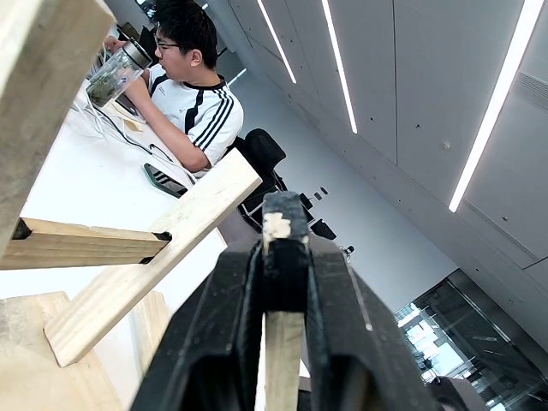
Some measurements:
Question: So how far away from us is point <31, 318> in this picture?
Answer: Approx. 19.6 cm.

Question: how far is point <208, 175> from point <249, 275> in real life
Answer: Approx. 17.1 cm.

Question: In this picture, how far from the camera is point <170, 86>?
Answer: Approx. 103.1 cm.

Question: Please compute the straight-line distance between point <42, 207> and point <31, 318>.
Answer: Approx. 17.1 cm.

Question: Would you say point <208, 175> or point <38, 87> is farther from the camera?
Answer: Point <208, 175>.

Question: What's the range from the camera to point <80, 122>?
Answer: Approx. 52.7 cm.

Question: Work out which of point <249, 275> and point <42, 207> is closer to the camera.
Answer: Point <249, 275>.

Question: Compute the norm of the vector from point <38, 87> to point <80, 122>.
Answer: Approx. 59.2 cm.

